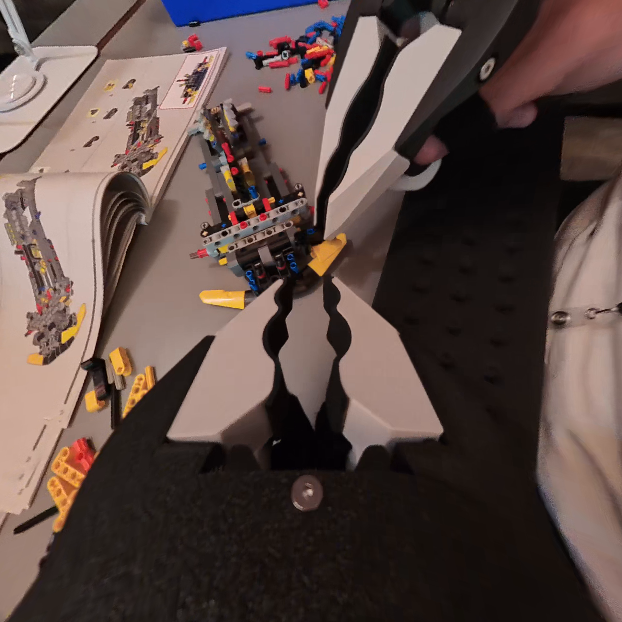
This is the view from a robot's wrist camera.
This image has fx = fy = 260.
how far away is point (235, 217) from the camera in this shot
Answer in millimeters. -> 203
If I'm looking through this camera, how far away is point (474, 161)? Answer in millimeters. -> 195
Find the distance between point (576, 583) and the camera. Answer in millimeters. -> 42
